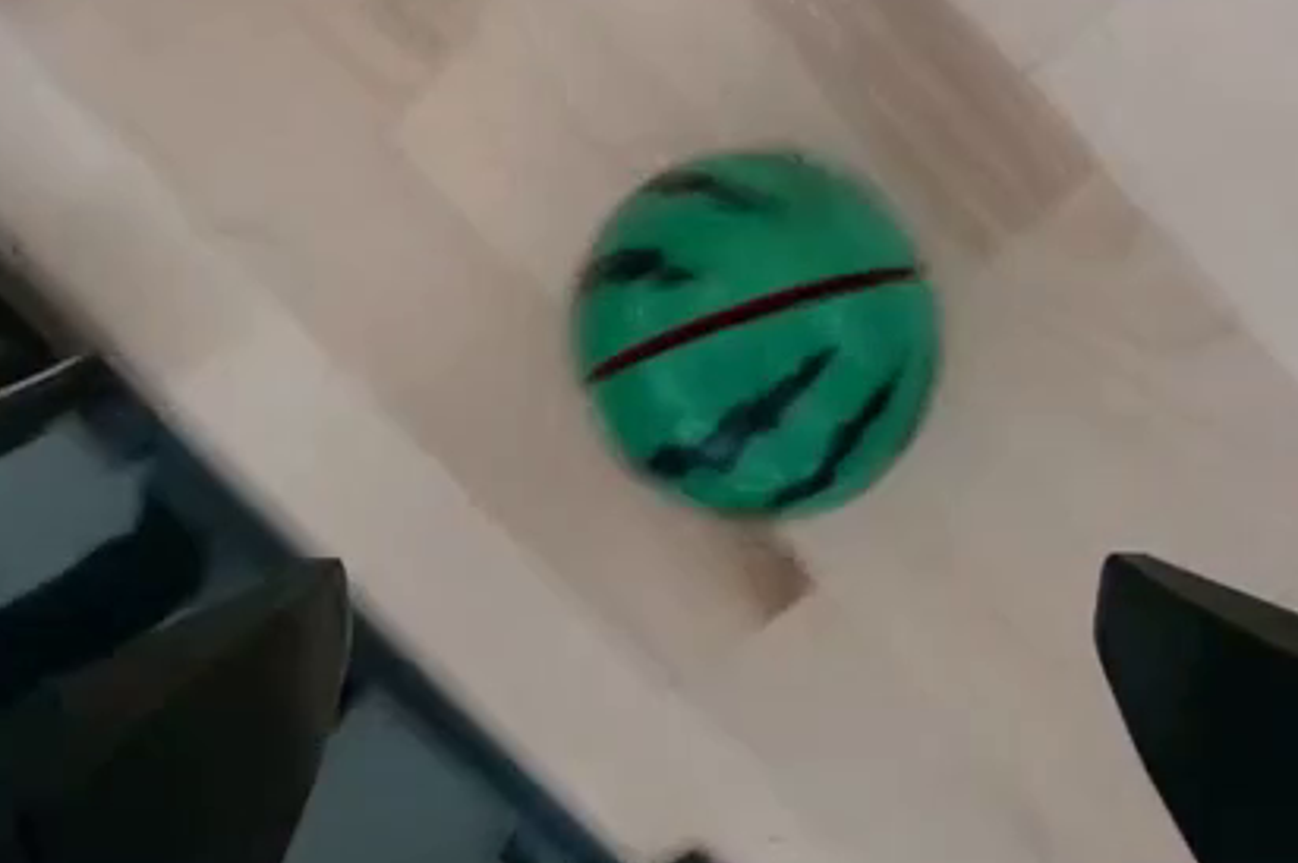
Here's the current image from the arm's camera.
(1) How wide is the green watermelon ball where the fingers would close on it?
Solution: 2.2 in.
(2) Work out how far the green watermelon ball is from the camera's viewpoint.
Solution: 5.6 in.
